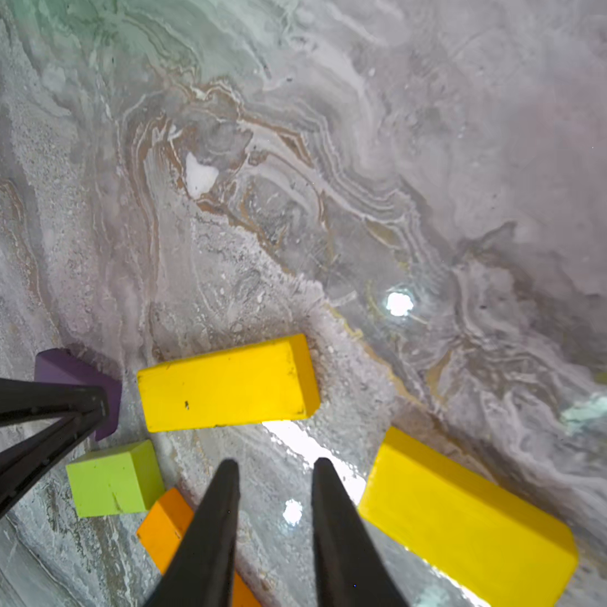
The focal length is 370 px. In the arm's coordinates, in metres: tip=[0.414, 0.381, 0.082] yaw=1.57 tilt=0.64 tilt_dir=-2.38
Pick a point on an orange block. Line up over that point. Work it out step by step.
Orange block: at (169, 518)
Spot straight below the gripper: (347, 398)
Error right in the picture: about -0.087 m
Error up in the picture: about -0.067 m
Picture right, in the arm's axes = (cos(yaw), sin(yaw)) = (cos(1.57), sin(1.57)) = (0.001, 1.000)
Picture up, in the arm's axes = (-sin(yaw), cos(yaw)) = (-1.000, 0.001)
Move = error right * picture right + error up * picture up = -0.087 * (0.001, 1.000) + (-0.067) * (-1.000, 0.001) = (0.067, -0.087) m
New position = tip + move = (0.414, 0.381) + (0.067, -0.087) = (0.481, 0.294) m
Distance to move = sqrt(0.067^2 + (-0.087)^2) = 0.110 m
Lined up already (within 0.02 m)? 0.110 >= 0.02, so no
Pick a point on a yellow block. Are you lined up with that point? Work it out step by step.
Yellow block: at (482, 536)
Spot straight below the gripper: (347, 398)
Error right in the picture: about 0.048 m
Error up in the picture: about -0.029 m
Picture right, in the arm's axes = (cos(yaw), sin(yaw)) = (cos(1.57), sin(1.57)) = (0.001, 1.000)
Picture up, in the arm's axes = (-sin(yaw), cos(yaw)) = (-1.000, 0.001)
Move = error right * picture right + error up * picture up = 0.048 * (0.001, 1.000) + (-0.029) * (-1.000, 0.001) = (0.029, 0.048) m
New position = tip + move = (0.414, 0.381) + (0.029, 0.048) = (0.443, 0.429) m
Distance to move = sqrt(0.029^2 + 0.048^2) = 0.056 m
Lined up (within 0.02 m)? 0.056 >= 0.02, so no
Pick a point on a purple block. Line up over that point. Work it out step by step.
Purple block: at (58, 368)
Spot straight below the gripper: (347, 398)
Error right in the picture: about -0.170 m
Error up in the picture: about -0.007 m (as if seen from straight overhead; perspective puts the point's pixel above the landing spot)
Picture right, in the arm's axes = (cos(yaw), sin(yaw)) = (cos(1.57), sin(1.57)) = (0.001, 1.000)
Picture up, in the arm's axes = (-sin(yaw), cos(yaw)) = (-1.000, 0.001)
Move = error right * picture right + error up * picture up = -0.170 * (0.001, 1.000) + (-0.007) * (-1.000, 0.001) = (0.007, -0.170) m
New position = tip + move = (0.414, 0.381) + (0.007, -0.170) = (0.421, 0.211) m
Distance to move = sqrt(0.007^2 + (-0.170)^2) = 0.170 m
Lined up already (within 0.02 m)? 0.170 >= 0.02, so no
